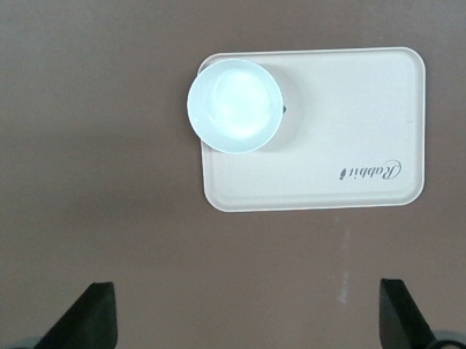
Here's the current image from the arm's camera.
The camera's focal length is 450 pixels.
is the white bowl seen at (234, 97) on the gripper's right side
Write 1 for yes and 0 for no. 0
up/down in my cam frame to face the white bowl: up
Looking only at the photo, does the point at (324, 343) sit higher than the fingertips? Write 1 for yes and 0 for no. 0
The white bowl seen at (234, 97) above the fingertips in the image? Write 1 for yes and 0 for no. 1
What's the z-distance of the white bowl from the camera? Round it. 59 centimeters
